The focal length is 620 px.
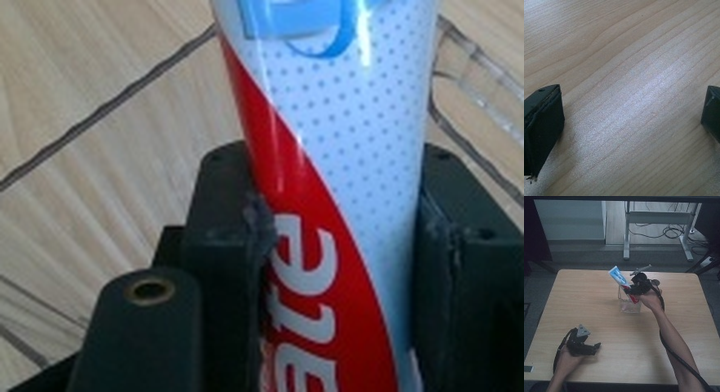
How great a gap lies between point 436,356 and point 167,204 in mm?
152

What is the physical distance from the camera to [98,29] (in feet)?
0.835

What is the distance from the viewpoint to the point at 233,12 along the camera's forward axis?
74 millimetres

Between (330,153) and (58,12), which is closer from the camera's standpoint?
(330,153)

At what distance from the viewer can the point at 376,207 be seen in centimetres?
7.9

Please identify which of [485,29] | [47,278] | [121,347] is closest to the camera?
[121,347]

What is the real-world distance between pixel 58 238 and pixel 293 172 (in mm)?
159

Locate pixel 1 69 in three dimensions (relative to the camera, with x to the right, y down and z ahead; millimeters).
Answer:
(-105, -51, 250)

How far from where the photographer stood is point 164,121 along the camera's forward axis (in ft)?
0.767

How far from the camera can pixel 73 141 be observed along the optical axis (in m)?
0.233

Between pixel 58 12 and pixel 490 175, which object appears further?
pixel 58 12

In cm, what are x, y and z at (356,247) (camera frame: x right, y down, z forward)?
(1.2, 0.6, 8.0)

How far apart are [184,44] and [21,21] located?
72 millimetres

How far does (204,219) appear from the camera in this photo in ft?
0.259

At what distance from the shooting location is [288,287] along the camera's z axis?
0.270ft

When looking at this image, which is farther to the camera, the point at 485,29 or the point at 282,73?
the point at 485,29

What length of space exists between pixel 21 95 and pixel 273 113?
0.195 metres

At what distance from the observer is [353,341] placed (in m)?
0.082

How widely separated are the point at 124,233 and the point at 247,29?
0.153 m

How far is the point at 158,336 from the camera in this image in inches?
2.48

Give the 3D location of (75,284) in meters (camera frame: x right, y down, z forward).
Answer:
(-0.062, 0.029, 0.210)

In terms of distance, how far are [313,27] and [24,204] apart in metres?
0.178

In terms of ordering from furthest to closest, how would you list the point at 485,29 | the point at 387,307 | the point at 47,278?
the point at 485,29, the point at 47,278, the point at 387,307
